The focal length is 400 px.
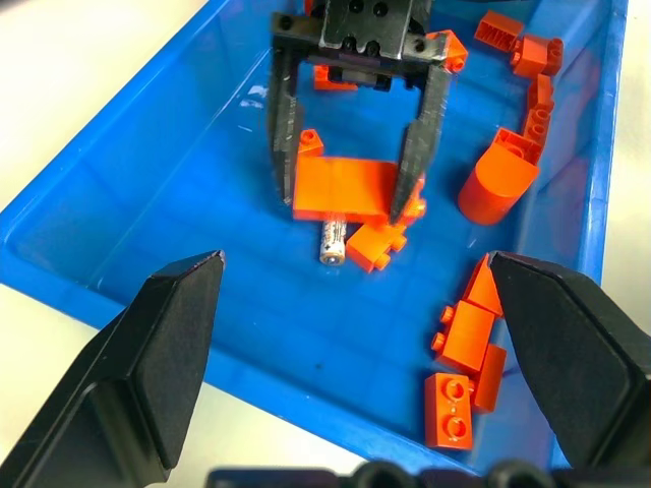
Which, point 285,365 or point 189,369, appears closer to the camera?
point 189,369

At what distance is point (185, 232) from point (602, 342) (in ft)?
0.650

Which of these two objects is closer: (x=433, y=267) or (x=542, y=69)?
(x=433, y=267)

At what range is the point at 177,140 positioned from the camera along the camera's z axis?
23.0 cm

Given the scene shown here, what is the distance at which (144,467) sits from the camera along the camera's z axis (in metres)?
0.066

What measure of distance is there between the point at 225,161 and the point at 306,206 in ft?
0.239

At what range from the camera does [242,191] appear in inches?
9.19

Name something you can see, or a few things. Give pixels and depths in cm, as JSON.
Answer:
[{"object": "blue bin", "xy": [275, 315], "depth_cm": 20.2}, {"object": "orange block", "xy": [345, 191], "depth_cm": 20.4}]

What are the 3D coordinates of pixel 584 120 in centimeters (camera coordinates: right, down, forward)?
(14.0, -6.9, 21.5)

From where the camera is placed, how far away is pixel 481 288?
200mm

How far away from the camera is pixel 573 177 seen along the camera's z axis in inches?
7.88

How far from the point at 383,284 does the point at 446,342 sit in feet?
0.143

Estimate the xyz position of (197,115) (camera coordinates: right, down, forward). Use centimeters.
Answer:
(-7.6, -7.9, 23.9)

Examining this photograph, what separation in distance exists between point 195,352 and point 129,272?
0.473 ft

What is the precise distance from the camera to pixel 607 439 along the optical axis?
6.4cm

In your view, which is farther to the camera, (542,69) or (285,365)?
(542,69)

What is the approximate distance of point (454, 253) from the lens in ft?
0.732

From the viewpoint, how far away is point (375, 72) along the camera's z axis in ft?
0.613
